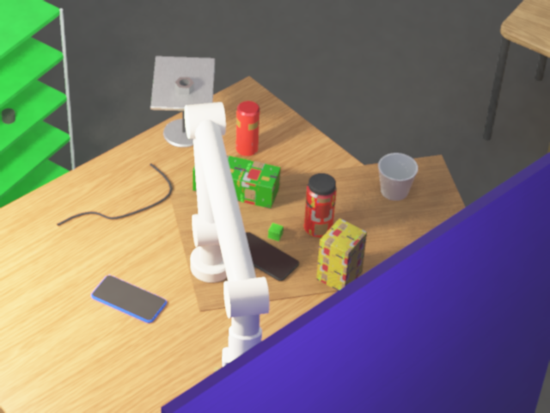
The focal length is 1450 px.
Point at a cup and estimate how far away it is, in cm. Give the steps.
Location: (396, 175)
Endpoints: (397, 153), (397, 200)
Size in pixels = 200 - 153 = 47 px
Physical size: about 10.8 cm
Depth = focal length * physical size / size in pixels = 1450 * 10.8 / 47 = 333.2 cm
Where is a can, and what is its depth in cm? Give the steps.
Location: (247, 128)
Endpoints: (237, 128), (258, 129)
Size in pixels = sqrt((258 - 237)^2 + (129 - 128)^2) = 21 px
Physical size: about 5.0 cm
Depth = focal length * physical size / size in pixels = 1450 * 5.0 / 21 = 345.2 cm
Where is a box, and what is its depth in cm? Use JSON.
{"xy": [341, 255], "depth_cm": 304.5}
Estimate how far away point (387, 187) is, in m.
3.297
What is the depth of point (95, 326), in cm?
303.0
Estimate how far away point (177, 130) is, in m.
3.457
